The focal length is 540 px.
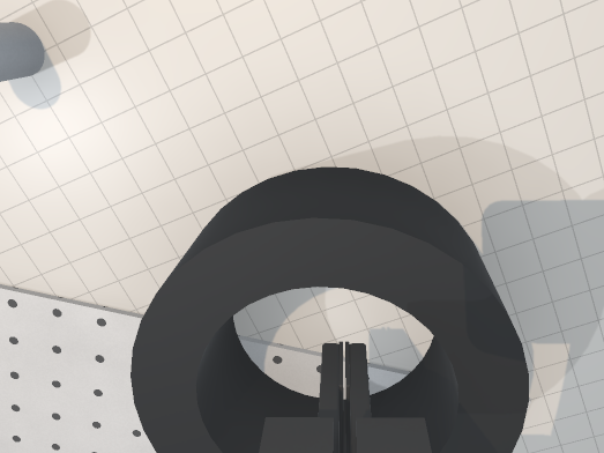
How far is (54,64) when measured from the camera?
0.585 ft

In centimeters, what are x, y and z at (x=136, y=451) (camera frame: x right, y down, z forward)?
(-7.1, 9.7, 23.4)

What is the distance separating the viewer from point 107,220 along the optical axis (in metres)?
0.197

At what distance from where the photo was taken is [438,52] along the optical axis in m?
0.164

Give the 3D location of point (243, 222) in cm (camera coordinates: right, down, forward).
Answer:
(-1.6, -0.1, 14.5)

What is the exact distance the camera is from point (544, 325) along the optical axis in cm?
19.5

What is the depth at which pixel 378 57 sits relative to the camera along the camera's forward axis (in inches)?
6.57

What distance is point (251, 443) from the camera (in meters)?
0.179

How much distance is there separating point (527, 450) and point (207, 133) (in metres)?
0.178

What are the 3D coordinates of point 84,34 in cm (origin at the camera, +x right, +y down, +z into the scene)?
(-6.8, -6.0, 17.4)

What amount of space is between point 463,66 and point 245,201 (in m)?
0.079

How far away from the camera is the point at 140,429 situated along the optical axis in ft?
0.751

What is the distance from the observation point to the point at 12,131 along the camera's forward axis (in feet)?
0.618

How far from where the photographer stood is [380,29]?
6.45 inches
